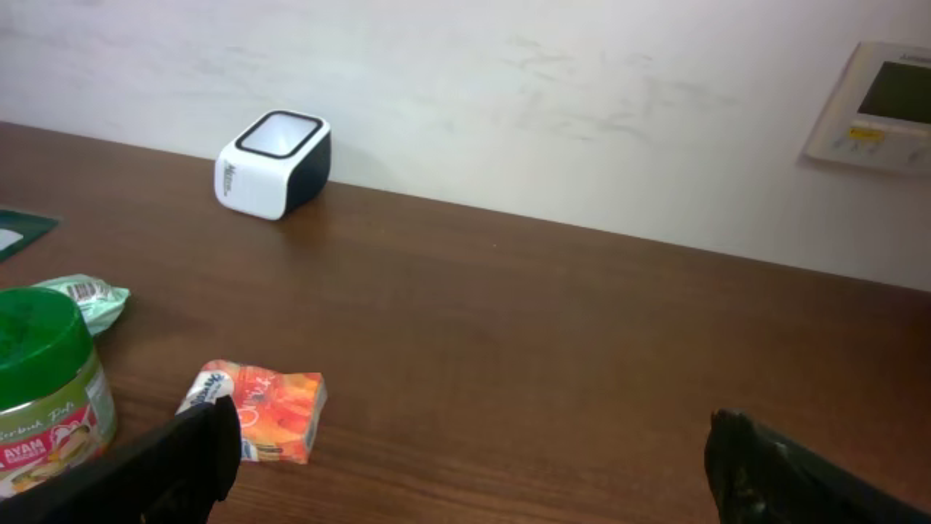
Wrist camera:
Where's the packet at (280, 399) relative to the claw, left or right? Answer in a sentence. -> Relative to my fingers, the packet at (280, 399) is on my left.
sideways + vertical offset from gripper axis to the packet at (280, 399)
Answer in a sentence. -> The in-plane displacement from the gripper axis to the packet at (280, 399) amounts to 10.7 centimeters to the left and 11.8 centimeters down.
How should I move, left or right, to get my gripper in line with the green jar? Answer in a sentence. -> From the hand's current position, the green jar is to the left.
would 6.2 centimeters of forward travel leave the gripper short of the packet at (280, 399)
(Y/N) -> Y.
